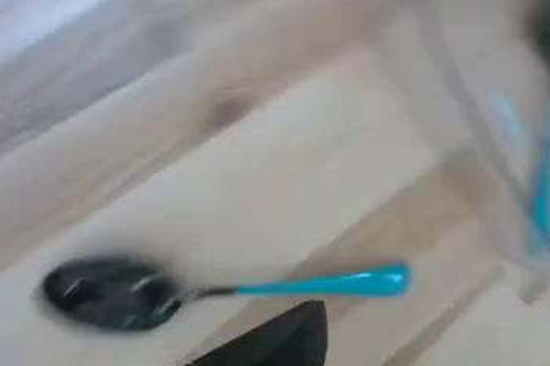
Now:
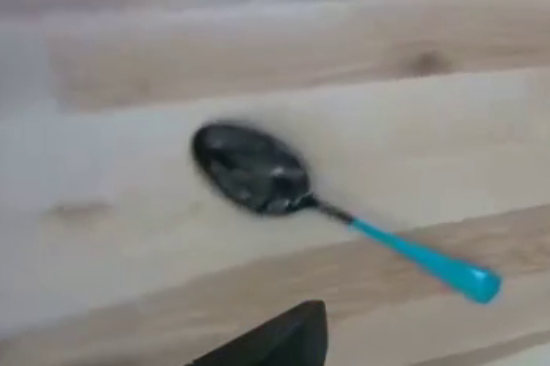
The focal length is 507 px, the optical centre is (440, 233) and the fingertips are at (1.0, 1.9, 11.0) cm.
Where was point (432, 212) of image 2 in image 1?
[307, 241]
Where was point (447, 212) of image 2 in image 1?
[322, 233]
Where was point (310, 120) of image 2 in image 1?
[145, 221]
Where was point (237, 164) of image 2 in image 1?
[103, 294]
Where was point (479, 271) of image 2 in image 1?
[381, 270]
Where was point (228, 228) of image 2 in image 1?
[124, 354]
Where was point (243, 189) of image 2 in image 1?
[126, 313]
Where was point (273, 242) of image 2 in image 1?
[174, 344]
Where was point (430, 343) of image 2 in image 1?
[373, 351]
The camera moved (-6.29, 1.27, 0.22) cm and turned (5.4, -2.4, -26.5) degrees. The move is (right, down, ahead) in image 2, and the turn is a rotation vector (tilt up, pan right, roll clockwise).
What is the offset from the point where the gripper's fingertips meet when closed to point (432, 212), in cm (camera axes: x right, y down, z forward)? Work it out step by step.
In image 1: (307, 241)
Lens distortion: small
Corrected for the turn = (307, 241) rotated by (-5.4, 2.4, 26.5) degrees = (328, 232)
Parallax in x = 328 - 432 = -104 px
Pixels from centre = 328 - 440 = -112 px
Depth = (focal length * move right - pixels from centre * move ahead) / parallax = (507 * (-6.29) - (-112) * 0.22) / (-104) = (-3189.03 - (-24.64)) / (-104) = -3164.39 / (-104) = 30.4 cm
Right of the camera = (x - centre x) * depth / focal length = (432 - 440) * 30.4 / 507 = -0.5 cm
Down from the camera = (y - centre y) * depth / focal length = (212 - 233) * 30.4 / 507 = -1.3 cm
From the fingertips = (right, down, depth) - fingertips = (-0.5, -1.3, 30.4) - (1.0, 1.9, 11.0) = (-1.5, -3.2, 19.4) cm
Would the fingertips close on that exact spot? no
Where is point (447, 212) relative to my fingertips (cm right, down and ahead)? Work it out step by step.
In image 1: (322, 233)
Lens distortion: small
Corrected for the turn = (322, 233) rotated by (-5.4, 2.4, 26.5) degrees = (345, 232)
Parallax in x = 345 - 447 = -102 px
Pixels from centre = 345 - 440 = -95 px
Depth = (focal length * move right - pixels from centre * move ahead) / parallax = (507 * (-6.29) - (-95) * 0.22) / (-102) = (-3189.03 - (-20.9)) / (-102) = -3168.13 / (-102) = 31.1 cm
Right of the camera = (x - centre x) * depth / focal length = (447 - 440) * 31.1 / 507 = 0.4 cm
Down from the camera = (y - centre y) * depth / focal length = (212 - 233) * 31.1 / 507 = -1.3 cm
From the fingertips = (right, down, depth) - fingertips = (0.4, -1.3, 31.1) - (1.0, 1.9, 11.0) = (-0.6, -3.2, 20.1) cm
Would the fingertips close on that exact spot? no
